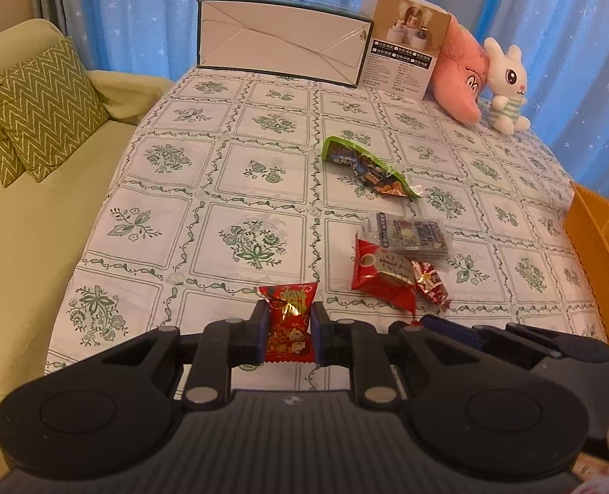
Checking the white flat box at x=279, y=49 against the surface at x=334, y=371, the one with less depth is the surface at x=334, y=371.
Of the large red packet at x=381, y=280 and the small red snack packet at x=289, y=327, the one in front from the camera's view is the small red snack packet.
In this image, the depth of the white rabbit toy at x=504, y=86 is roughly 42.2 centimeters.
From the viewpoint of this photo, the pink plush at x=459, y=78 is 43.9 centimeters away.
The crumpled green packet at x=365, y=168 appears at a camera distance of 29.0 centimeters.
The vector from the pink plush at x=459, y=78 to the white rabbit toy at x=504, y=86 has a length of 9.6 centimeters.
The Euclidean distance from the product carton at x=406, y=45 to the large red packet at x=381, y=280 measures 42.6 centimeters.
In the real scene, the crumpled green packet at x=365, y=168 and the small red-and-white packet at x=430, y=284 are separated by 13.2 centimeters, point to point.
